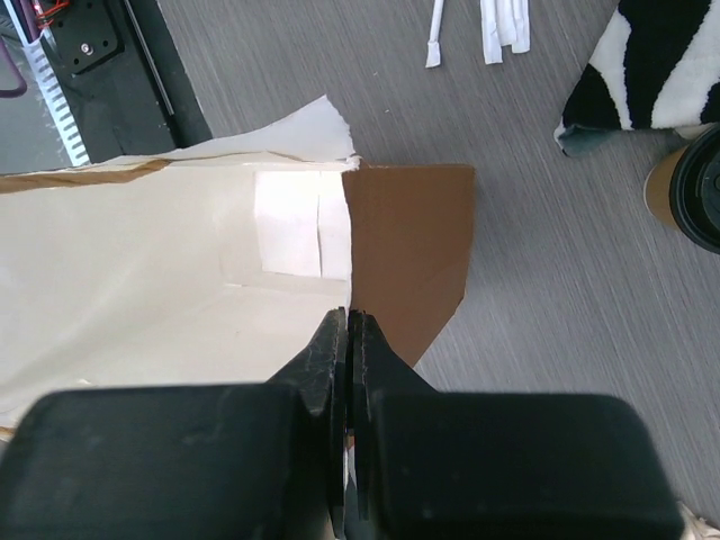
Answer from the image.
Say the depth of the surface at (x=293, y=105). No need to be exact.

420 millimetres.

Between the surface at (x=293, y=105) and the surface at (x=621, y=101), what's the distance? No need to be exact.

280 millimetres.

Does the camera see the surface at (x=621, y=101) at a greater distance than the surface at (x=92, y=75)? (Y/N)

N.

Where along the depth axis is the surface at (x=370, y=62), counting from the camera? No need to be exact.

398 millimetres.

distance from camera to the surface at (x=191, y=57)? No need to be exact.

435 millimetres.

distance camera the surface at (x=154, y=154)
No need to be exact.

459 millimetres.

